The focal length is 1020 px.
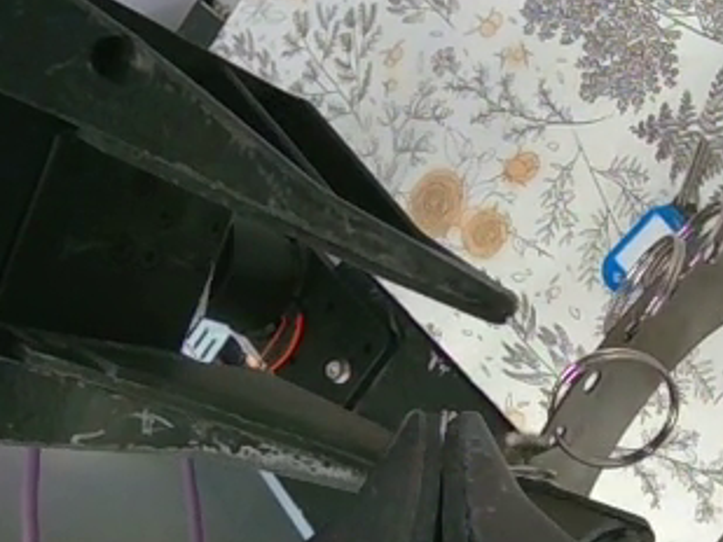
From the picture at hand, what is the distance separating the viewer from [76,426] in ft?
0.58

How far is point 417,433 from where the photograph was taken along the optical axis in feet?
0.42

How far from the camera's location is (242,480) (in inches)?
23.77

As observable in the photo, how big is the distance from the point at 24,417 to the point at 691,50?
0.40 m

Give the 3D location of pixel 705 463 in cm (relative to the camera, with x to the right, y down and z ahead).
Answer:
(15.0, 8.4, 42.7)

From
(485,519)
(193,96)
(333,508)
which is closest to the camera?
(485,519)

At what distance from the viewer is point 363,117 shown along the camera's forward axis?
620mm

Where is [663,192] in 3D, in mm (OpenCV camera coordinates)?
(145, -37, 474)

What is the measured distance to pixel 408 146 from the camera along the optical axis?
591mm

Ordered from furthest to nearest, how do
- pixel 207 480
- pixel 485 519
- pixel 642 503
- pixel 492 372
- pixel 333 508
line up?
pixel 207 480, pixel 333 508, pixel 492 372, pixel 642 503, pixel 485 519

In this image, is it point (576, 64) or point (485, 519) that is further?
point (576, 64)

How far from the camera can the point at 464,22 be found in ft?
1.92

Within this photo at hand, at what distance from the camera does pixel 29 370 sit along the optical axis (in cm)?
17.3

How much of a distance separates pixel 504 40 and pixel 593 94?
0.236ft

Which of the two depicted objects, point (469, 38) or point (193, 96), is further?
point (469, 38)

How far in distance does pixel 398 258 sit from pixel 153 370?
4.9cm

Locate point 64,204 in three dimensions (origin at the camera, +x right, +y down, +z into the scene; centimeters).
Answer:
(-5.3, -1.2, 18.8)

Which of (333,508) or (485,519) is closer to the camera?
(485,519)

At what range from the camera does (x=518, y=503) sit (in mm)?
102

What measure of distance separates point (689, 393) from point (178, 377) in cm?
31.3

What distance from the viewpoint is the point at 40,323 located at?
0.19 meters

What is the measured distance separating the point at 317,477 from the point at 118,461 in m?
0.53
